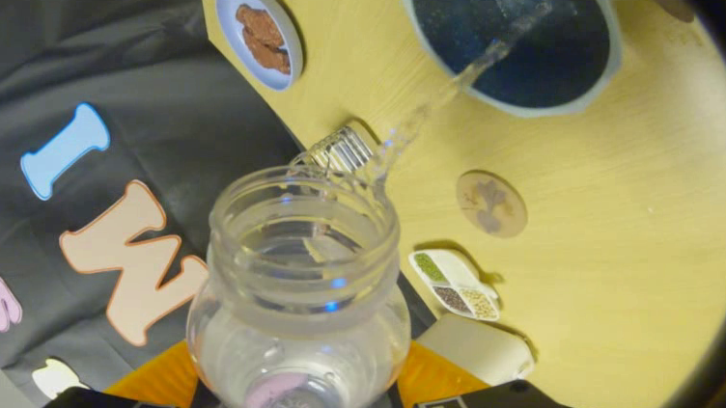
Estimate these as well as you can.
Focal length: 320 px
Q1. I want the one farther from the camera, the spot at (566, 186) or the spot at (199, 155).
A1. The spot at (199, 155) sits farther back.

Q2. How far is the spot at (376, 160) located from the spot at (69, 157)? Report lengths in m.
A2. They're about 0.748 m apart.

Q3. Can you tell how far the spot at (468, 101) is from the camera? Report lengths in m.
A3. The spot at (468, 101) sits about 0.239 m away.

Q4. Find the depth of the spot at (66, 35). Report lengths in m.
A4. I'd say 0.448 m.

Q5. delta depth the spot at (69, 157) vs the spot at (376, 160)? Report lengths in m.
A5. 0.141 m, approximately.

Q6. In this picture, how far from the camera is the spot at (65, 146)? Report lengths in m.
A6. 0.520 m, roughly.

Q7. How distant is the spot at (468, 101) from the spot at (66, 35)? Report lengths in m.
A7. About 1.015 m.

